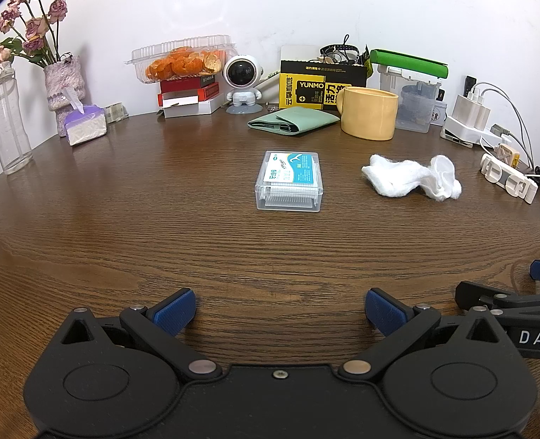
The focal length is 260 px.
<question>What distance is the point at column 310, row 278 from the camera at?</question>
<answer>About 0.170 metres.</answer>
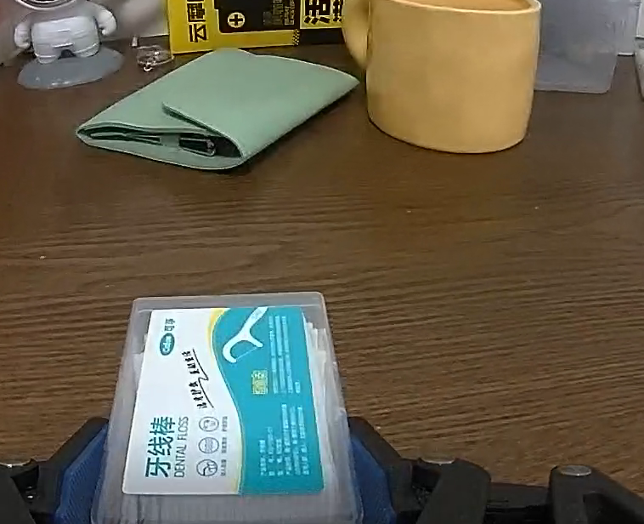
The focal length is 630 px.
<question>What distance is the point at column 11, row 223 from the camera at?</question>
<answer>About 0.264 metres.</answer>
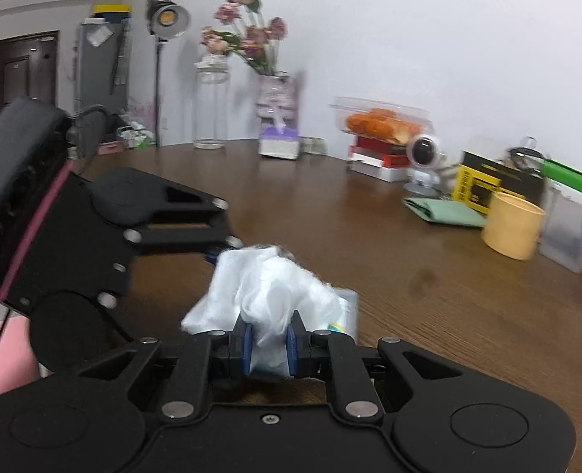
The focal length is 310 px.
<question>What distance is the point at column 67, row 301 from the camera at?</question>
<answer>About 0.120 metres.</answer>
